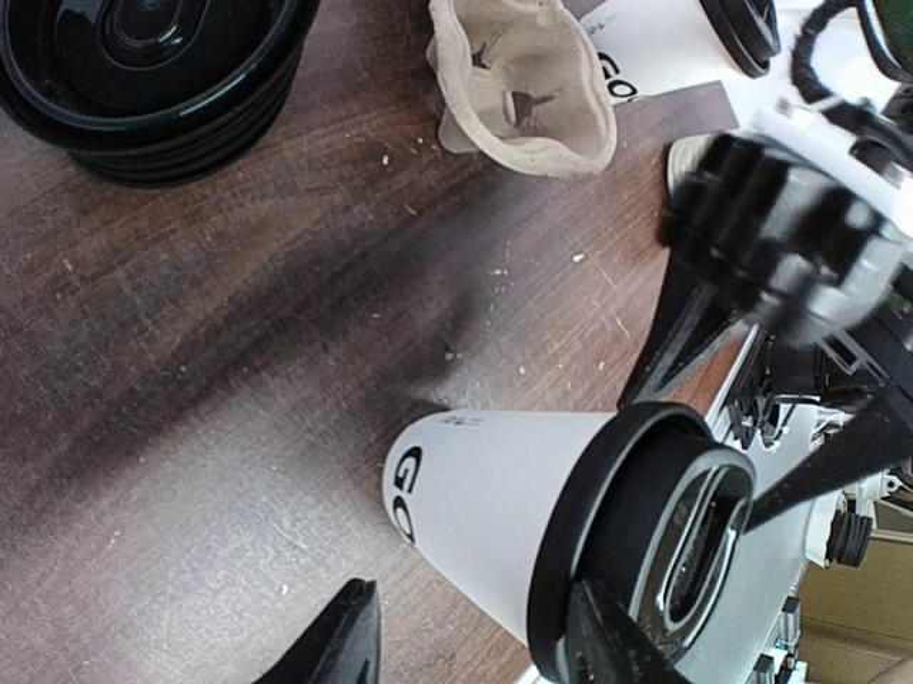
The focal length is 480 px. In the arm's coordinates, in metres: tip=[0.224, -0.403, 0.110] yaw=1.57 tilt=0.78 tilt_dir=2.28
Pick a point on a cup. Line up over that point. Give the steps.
Cup: at (658, 46)
Going straight down, the gripper lands at: (316, 502)
Error right in the image ≈ 0.148 m
Error up in the image ≈ 0.231 m
Image right, in the arm's axes = (cos(yaw), sin(yaw)) = (cos(1.57), sin(1.57)) = (0.001, 1.000)
Image up, in the arm's axes = (-sin(yaw), cos(yaw)) = (-1.000, 0.001)
Move = error right · image right + error up · image up = 0.148 · (0.001, 1.000) + 0.231 · (-1.000, 0.001) = (-0.231, 0.148) m
New position = tip + move = (0.224, -0.403) + (-0.231, 0.148) = (-0.007, -0.255) m
Distance to move = √((-0.231)² + 0.148²) = 0.274 m
Lined up already (within 0.02 m)? 0.274 ≥ 0.02, so no
